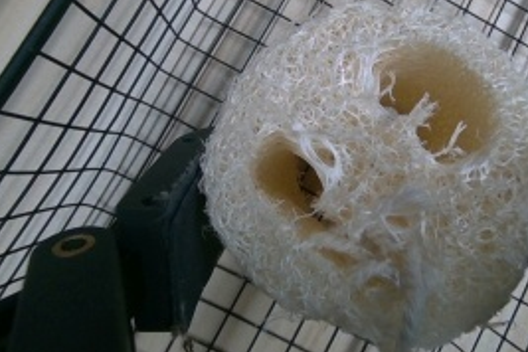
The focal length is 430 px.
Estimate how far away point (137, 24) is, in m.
0.154
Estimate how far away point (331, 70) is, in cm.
7.1
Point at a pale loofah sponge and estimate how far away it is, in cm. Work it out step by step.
Pixel: (378, 161)
Endpoints: (309, 317), (458, 19)
Span in the image = sqrt((458 - 309)^2 + (317 - 19)^2) = 333 px
Physical span: about 5.4 cm
Distance = focal length * physical span / span in the image = 430 * 5.4 / 333 = 7.0 cm
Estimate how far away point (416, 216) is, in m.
0.065
